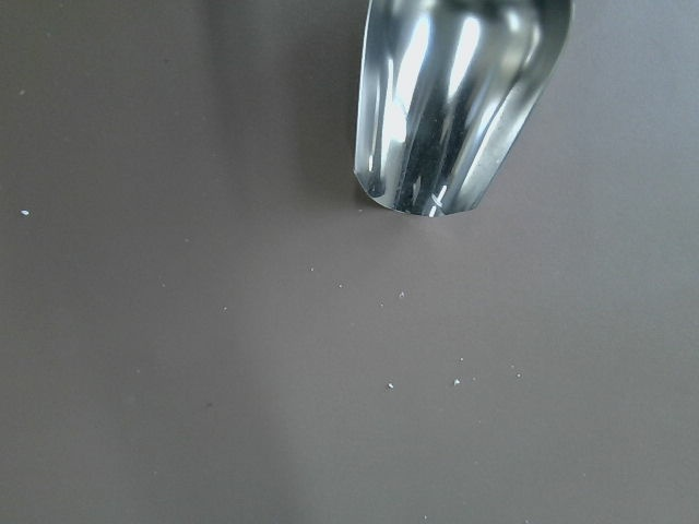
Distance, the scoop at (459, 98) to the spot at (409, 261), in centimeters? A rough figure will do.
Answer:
9 cm
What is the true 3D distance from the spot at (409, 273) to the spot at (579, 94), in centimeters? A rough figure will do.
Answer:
14 cm
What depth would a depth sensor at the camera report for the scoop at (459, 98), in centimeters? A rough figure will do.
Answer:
26 cm
